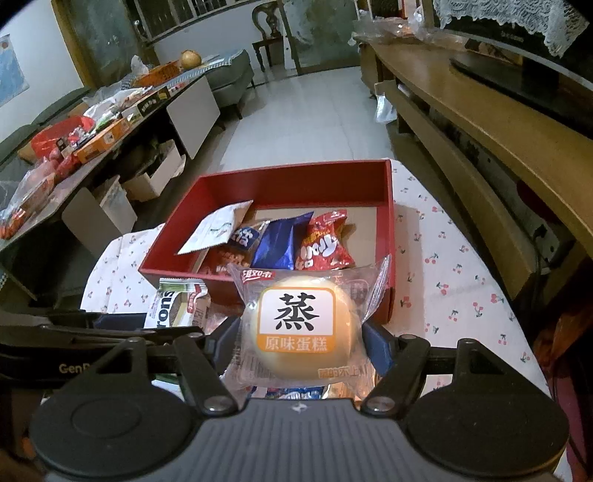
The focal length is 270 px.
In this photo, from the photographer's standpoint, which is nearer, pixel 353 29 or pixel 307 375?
pixel 307 375

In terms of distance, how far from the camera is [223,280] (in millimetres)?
253

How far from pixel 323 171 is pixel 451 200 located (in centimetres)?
36.3

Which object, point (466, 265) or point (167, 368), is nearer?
point (167, 368)

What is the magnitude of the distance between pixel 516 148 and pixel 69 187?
32.93 inches

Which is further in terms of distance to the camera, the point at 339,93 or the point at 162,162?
the point at 339,93

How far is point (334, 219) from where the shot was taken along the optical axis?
0.33 meters

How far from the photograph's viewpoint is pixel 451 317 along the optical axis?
0.24m

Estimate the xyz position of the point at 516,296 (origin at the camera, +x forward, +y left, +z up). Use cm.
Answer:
(22.7, -23.4, -4.0)

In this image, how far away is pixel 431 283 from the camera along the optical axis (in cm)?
27.3

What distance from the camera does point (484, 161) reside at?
0.32m

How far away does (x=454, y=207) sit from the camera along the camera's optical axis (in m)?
0.52

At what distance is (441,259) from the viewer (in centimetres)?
28.8

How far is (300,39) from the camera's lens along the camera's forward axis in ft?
6.43

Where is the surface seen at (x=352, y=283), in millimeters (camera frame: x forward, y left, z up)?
(126, -25, -11)

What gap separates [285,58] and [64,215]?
8.881 ft

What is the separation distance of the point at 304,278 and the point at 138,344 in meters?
0.08

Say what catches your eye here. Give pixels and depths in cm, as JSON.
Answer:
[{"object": "steamed cake", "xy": [297, 326], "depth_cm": 11.0}]
